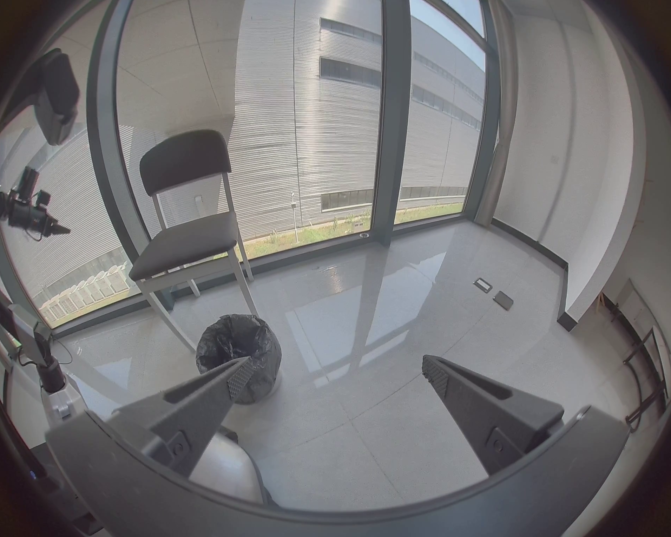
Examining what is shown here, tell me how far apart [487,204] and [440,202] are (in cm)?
69.8

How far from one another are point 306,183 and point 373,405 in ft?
3.661

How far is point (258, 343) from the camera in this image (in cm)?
46.6

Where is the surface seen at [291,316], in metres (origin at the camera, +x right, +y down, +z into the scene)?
(-0.206, 0.225, 0.829)

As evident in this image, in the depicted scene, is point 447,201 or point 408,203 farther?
point 447,201

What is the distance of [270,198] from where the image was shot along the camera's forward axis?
94.9cm

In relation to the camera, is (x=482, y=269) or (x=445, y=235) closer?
(x=482, y=269)

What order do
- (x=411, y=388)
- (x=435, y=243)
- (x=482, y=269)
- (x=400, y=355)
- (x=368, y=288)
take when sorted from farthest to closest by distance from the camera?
(x=435, y=243) > (x=482, y=269) > (x=368, y=288) > (x=400, y=355) > (x=411, y=388)

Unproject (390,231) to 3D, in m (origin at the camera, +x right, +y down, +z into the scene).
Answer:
(0.409, -0.272, 1.295)

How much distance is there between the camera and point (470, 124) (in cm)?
128.8

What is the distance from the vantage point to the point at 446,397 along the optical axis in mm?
68

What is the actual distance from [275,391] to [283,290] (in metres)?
0.522

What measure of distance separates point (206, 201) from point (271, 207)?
13.98 inches

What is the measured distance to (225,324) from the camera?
502 millimetres

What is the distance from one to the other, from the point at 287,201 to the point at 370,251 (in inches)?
26.05

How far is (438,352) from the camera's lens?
0.672 metres

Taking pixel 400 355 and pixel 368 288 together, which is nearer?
pixel 400 355

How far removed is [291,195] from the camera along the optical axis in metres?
0.998

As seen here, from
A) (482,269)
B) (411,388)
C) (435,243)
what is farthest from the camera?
(435,243)

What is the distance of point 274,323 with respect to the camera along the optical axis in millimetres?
791

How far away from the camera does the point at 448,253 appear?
130.7 centimetres

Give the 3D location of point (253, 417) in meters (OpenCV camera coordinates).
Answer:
(-0.274, 0.501, 0.468)

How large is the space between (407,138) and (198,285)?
1.707 meters
